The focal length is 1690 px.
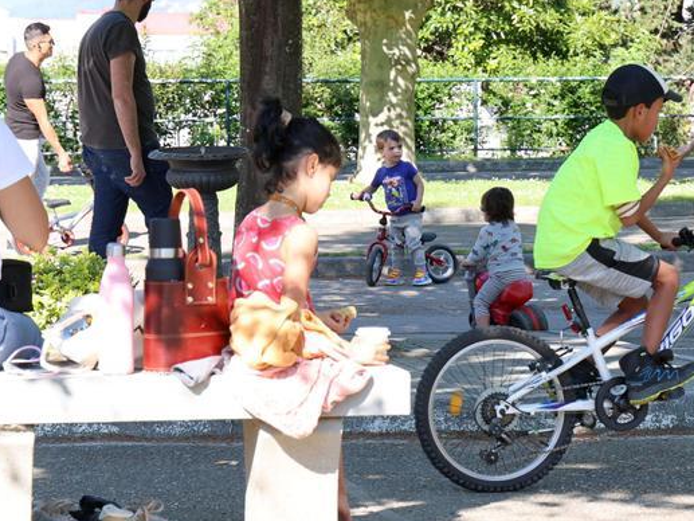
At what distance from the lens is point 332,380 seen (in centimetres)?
560

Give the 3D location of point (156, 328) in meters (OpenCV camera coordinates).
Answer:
(-0.64, 0.23, 5.69)

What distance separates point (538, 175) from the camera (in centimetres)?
2791

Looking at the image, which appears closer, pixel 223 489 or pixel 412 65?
pixel 223 489

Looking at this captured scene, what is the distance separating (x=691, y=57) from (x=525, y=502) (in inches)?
1657

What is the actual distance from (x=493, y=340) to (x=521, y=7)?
3295 cm

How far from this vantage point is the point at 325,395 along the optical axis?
558 centimetres

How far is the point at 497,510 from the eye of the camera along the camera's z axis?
6.82m

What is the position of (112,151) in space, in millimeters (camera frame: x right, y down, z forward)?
(-1290, -601, 9288)

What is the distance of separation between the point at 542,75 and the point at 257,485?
91.1 ft

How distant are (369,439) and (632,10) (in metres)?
41.7

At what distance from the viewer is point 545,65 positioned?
3481 centimetres

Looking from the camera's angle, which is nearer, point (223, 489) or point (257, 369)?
point (257, 369)

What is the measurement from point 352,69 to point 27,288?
28.3m

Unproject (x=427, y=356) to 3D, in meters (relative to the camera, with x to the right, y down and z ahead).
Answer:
(0.47, 0.56, 9.81)

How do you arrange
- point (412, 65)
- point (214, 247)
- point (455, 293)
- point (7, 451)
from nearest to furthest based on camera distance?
point (7, 451)
point (214, 247)
point (455, 293)
point (412, 65)

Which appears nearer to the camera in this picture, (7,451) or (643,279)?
(7,451)

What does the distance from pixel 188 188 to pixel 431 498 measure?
1.76 metres

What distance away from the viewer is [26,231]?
18.7ft

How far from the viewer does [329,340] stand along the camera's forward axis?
19.1 ft

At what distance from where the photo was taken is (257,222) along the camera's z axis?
231 inches

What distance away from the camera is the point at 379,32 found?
27.3 m

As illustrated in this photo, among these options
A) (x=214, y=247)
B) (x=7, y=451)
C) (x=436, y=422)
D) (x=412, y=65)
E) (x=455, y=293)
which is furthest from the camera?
(x=412, y=65)
